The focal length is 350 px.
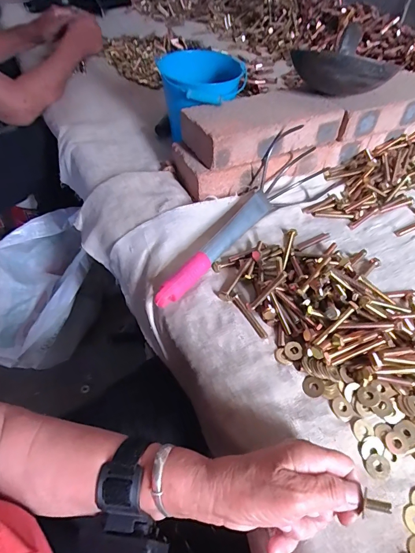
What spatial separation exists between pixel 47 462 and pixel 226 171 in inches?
16.24

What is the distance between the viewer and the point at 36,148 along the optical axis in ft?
2.537

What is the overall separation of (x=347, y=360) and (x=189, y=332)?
175 millimetres

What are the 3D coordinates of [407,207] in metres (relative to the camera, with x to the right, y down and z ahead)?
(0.321, -0.111, 0.562)

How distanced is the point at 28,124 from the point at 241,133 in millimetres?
494

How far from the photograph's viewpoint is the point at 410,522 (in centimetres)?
30.3

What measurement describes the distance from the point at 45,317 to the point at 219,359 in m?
0.496

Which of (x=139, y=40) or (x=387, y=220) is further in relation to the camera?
(x=139, y=40)

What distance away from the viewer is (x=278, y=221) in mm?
523

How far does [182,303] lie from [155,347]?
0.076 metres

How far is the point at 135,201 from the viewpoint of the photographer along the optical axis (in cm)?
51.2

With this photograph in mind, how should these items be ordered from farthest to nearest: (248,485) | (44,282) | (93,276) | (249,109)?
1. (93,276)
2. (44,282)
3. (249,109)
4. (248,485)

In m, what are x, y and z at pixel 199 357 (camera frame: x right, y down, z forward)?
(-0.009, 0.090, 0.388)

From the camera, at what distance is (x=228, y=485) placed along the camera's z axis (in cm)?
25.5

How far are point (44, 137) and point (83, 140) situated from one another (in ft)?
0.651

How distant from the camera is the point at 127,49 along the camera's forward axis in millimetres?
866

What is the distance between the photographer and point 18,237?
77.3 cm

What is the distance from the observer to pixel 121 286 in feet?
1.641

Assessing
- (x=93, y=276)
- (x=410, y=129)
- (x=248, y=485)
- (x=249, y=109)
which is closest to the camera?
(x=248, y=485)

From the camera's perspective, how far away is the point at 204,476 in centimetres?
26.5

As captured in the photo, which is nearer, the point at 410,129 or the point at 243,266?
the point at 243,266

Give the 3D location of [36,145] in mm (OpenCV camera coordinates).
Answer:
(-376, -287, 768)

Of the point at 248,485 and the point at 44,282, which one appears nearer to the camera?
the point at 248,485
